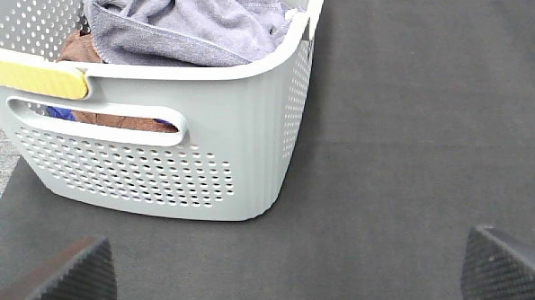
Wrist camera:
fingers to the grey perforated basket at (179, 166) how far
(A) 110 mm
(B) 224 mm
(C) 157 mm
B
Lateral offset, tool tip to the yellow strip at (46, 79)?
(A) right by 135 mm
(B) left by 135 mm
B
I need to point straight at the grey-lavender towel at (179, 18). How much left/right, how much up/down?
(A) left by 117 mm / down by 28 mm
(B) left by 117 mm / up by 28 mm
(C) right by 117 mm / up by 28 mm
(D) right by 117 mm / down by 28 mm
B
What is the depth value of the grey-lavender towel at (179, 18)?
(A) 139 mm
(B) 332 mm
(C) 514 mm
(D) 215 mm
C
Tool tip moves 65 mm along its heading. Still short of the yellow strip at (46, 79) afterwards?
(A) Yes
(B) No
A
